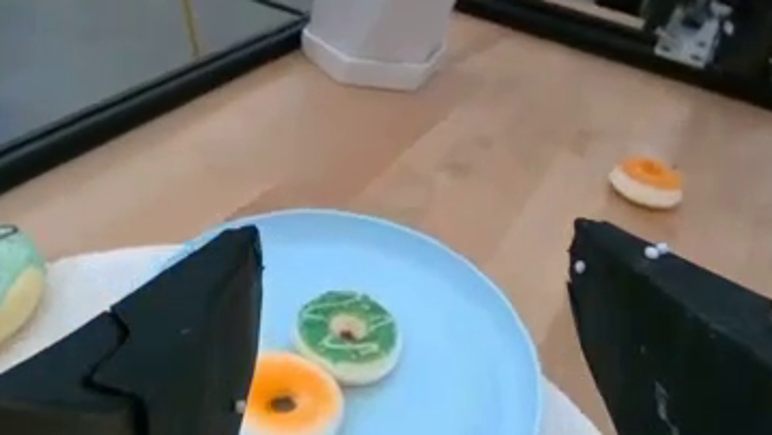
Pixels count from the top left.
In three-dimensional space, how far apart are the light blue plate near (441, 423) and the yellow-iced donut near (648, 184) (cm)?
25.8 cm
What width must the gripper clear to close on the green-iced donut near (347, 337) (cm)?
4.9 cm
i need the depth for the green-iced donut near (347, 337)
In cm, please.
32.2 cm
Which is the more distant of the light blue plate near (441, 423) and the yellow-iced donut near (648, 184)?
The yellow-iced donut
